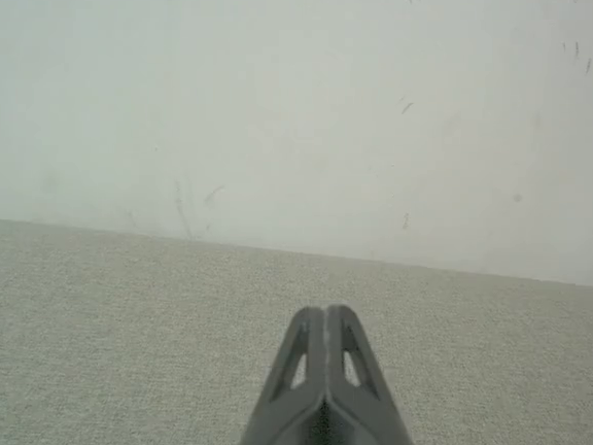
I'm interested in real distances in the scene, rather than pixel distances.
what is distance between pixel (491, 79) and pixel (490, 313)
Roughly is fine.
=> ~28 cm
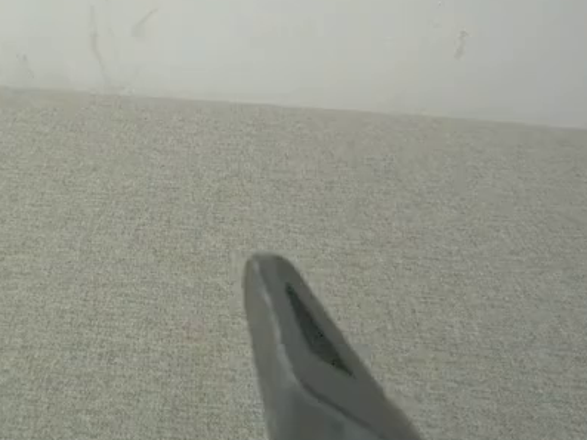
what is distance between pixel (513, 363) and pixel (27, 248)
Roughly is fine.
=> ~18 cm
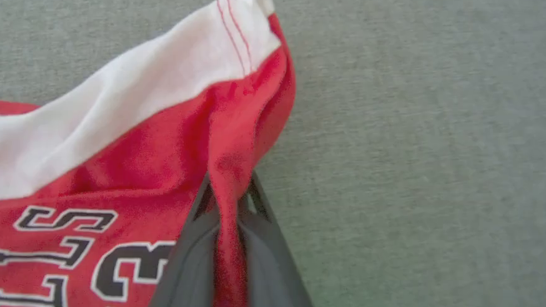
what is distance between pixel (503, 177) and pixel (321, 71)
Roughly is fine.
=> ~9 cm
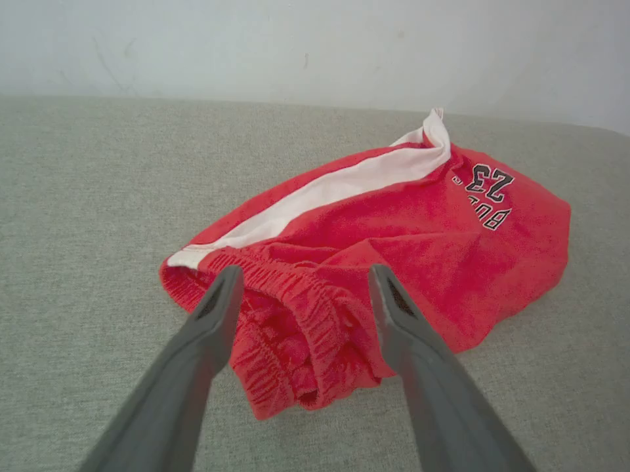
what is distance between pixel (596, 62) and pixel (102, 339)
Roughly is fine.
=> ~76 cm
